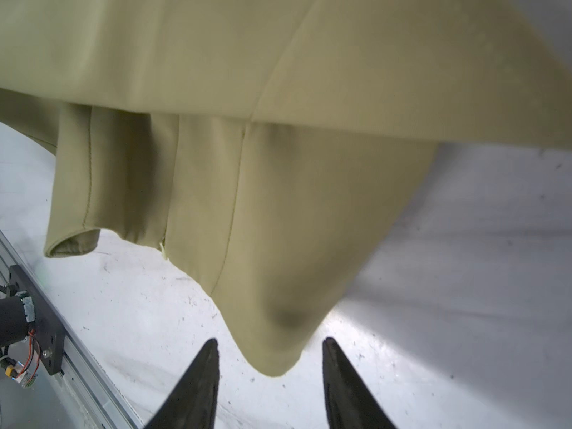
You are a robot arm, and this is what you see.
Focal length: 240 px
Comparing pixel column 111, row 338 with pixel column 482, row 225, the object at greater depth is pixel column 111, row 338.
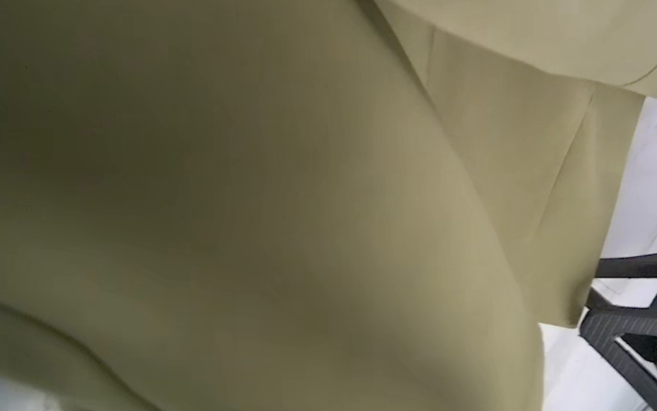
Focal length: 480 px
Comparing pixel column 650, row 177 with pixel column 593, row 331, the object at greater depth is pixel column 650, row 177.
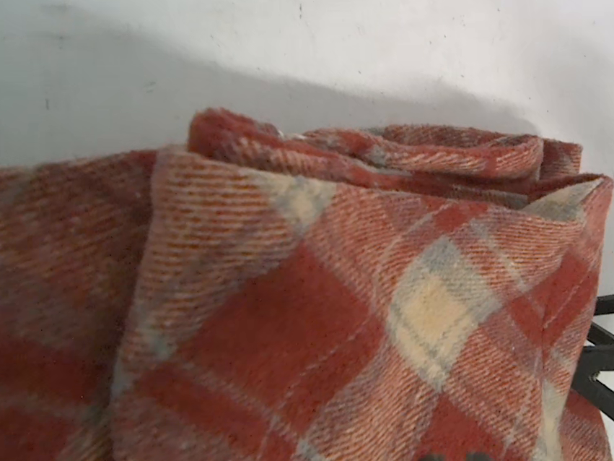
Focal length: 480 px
Comparing pixel column 484, row 408 with pixel column 322, row 360, the object at greater depth is pixel column 484, row 408.
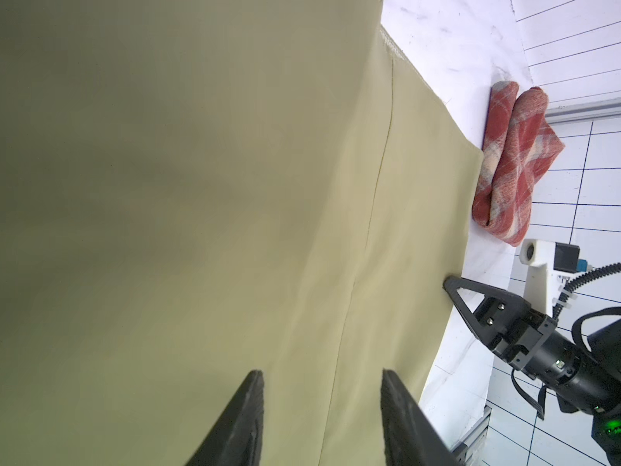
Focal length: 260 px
Comparing pixel column 359, row 303 with pixel column 54, row 393, the object at greater depth is pixel column 359, row 303.
